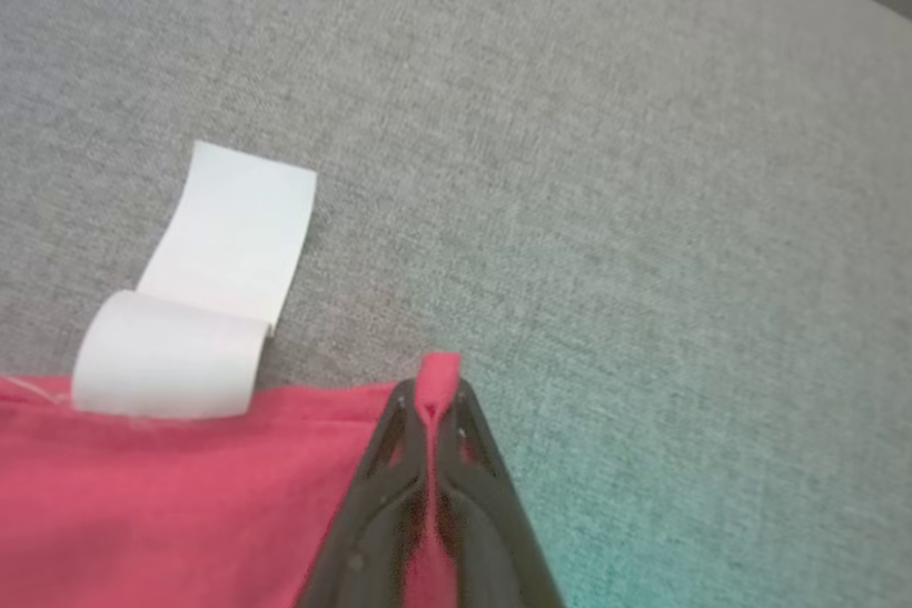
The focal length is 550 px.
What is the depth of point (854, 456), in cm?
12.1
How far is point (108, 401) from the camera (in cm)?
8.8
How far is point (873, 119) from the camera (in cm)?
15.5
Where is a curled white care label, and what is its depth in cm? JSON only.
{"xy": [172, 344], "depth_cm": 8.9}
